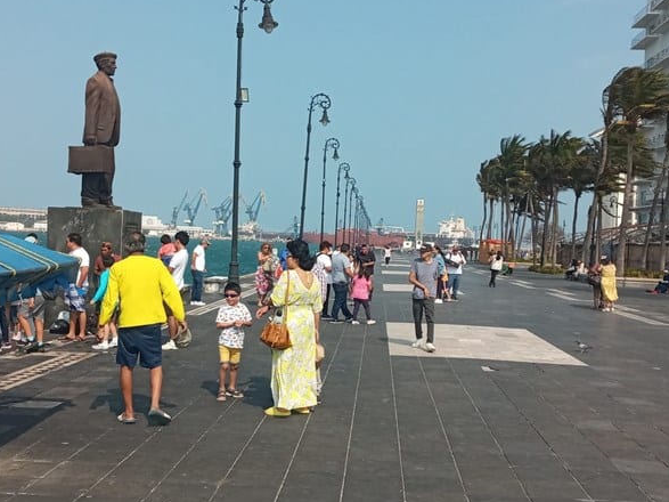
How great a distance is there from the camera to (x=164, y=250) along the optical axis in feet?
43.3

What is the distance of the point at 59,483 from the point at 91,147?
30.5ft

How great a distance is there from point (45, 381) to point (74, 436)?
8.09 ft

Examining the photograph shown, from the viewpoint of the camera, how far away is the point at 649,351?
13152 mm

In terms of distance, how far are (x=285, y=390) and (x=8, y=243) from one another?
2.86 metres

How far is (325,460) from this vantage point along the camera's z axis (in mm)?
5829

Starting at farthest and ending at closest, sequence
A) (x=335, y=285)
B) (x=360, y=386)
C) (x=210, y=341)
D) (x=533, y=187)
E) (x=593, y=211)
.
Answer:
1. (x=533, y=187)
2. (x=593, y=211)
3. (x=335, y=285)
4. (x=210, y=341)
5. (x=360, y=386)

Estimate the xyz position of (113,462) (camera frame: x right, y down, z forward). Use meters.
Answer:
(-1.64, 1.56, 5.58)

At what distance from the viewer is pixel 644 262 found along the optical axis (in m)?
44.5

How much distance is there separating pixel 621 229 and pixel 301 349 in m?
35.3

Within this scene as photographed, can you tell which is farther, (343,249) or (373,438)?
(343,249)

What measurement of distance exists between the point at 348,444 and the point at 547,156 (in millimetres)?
53122

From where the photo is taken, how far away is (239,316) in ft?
25.7

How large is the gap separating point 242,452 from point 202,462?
411 mm

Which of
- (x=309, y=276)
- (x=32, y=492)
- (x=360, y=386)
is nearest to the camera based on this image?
(x=32, y=492)

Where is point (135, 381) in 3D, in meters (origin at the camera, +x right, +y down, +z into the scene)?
(-2.33, 1.52, 8.80)

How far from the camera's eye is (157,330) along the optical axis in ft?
22.7

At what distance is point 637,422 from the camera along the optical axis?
24.8ft

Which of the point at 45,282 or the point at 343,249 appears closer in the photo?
the point at 45,282

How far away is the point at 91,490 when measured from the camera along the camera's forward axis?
4963 millimetres

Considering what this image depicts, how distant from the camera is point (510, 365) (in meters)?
10.8

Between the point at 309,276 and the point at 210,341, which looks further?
the point at 210,341

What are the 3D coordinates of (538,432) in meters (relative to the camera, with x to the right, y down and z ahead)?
(1.87, 1.67, 6.94)
